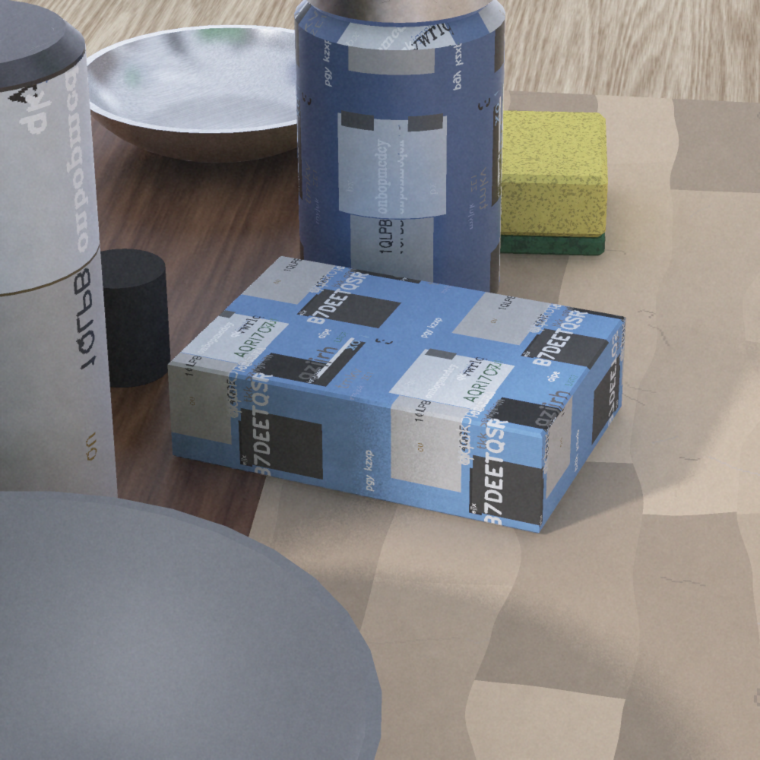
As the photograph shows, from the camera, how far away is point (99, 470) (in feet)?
1.785

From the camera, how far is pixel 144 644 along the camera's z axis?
48.4 centimetres

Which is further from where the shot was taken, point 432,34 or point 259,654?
point 432,34

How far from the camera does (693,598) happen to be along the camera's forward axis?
0.543 m

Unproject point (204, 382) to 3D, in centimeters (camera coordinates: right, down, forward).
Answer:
(-4.6, 0.1, 58.6)

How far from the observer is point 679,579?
550 mm

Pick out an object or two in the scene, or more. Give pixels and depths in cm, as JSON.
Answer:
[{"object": "cap", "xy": [135, 316], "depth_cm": 62.6}]

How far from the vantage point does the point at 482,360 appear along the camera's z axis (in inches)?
23.13

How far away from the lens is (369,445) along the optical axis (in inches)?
22.63

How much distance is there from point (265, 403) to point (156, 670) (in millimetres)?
116

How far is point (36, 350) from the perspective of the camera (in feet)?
1.690

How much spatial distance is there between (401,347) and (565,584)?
0.276 ft

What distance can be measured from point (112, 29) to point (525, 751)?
2.929 metres

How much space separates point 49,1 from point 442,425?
117.22 inches

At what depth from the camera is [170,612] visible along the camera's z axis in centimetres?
48.3

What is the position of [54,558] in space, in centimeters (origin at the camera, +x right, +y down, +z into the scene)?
(-7.1, 3.9, 49.1)

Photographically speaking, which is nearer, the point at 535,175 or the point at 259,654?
the point at 259,654

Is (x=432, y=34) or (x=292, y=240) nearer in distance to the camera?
(x=432, y=34)
